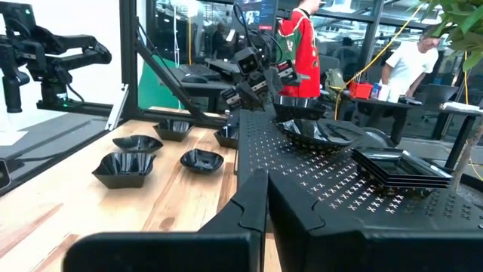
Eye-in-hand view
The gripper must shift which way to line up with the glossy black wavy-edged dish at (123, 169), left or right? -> left
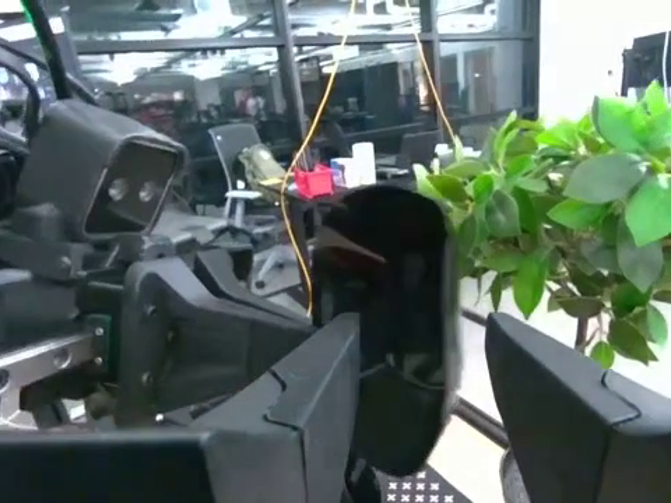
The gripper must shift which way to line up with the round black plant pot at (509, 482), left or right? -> right
